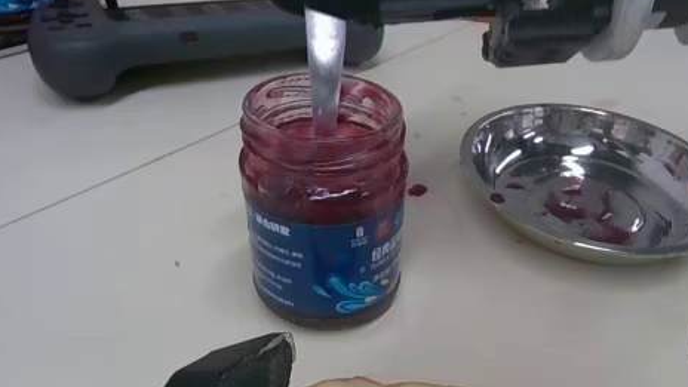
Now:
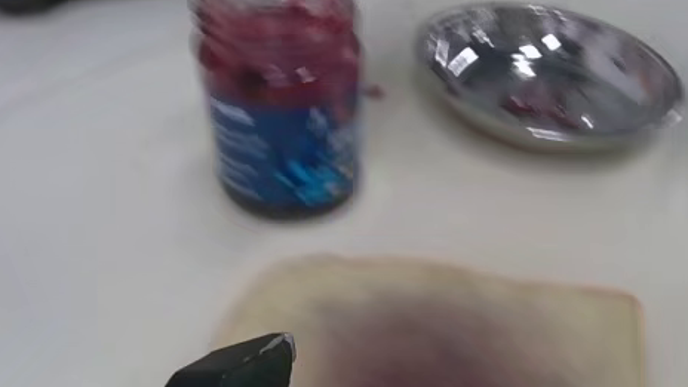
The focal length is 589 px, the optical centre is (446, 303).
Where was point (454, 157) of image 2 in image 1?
[497, 264]
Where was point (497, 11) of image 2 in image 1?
[549, 111]
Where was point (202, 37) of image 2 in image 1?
[247, 152]
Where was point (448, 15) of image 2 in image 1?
[499, 116]
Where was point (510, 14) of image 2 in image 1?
[562, 114]
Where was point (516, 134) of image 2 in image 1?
[561, 243]
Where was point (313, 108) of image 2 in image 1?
[354, 224]
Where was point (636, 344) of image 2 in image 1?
out of view
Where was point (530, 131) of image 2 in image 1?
[575, 242]
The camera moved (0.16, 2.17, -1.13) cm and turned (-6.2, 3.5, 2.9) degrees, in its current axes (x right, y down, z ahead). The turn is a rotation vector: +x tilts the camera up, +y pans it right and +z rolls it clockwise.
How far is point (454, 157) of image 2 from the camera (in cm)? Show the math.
Match in image 1: (497, 264)
Lens distortion: small
With the camera's turn undone = (497, 264) rotated by (6.2, -3.5, -2.9) degrees = (458, 198)
Disparity in y = 198 - 157 = 41 px
Pixels from centre = 198 - 303 = -105 px
Depth = (focal length × move down - pixels from centre × move ahead) / disparity = (589 × 2.17 - (-105) × (-1.13)) / 41 = (1278.13 - 118.65) / 41 = 1159.48 / 41 = 28.3 cm
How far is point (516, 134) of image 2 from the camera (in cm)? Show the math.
Match in image 1: (561, 243)
Lens distortion: small
With the camera's turn undone = (561, 243) rotated by (6.2, -3.5, -2.9) degrees = (521, 174)
Disparity in y = 174 - 134 = 40 px
Pixels from centre = 174 - 303 = -129 px
Depth = (focal length × move down - pixels from centre × move ahead) / disparity = (589 × 2.17 - (-129) × (-1.13)) / 40 = (1278.13 - 145.77) / 40 = 1132.36 / 40 = 28.3 cm
